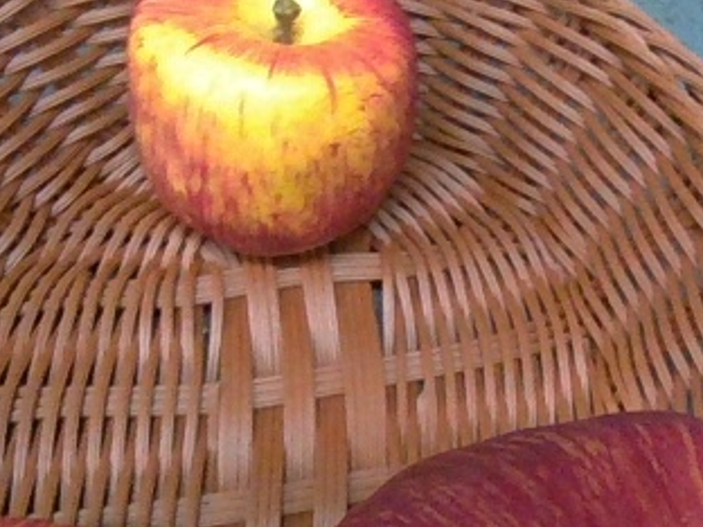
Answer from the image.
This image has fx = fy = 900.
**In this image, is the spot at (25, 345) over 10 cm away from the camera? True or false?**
true

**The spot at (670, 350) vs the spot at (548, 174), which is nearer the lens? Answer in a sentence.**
The spot at (670, 350) is closer to the camera.

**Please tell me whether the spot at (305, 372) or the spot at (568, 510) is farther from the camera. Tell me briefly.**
Looks like the spot at (305, 372).

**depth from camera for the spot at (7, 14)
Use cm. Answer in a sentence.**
The depth is 23.7 cm.

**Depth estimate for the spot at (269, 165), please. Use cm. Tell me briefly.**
Maybe 20.3 cm.

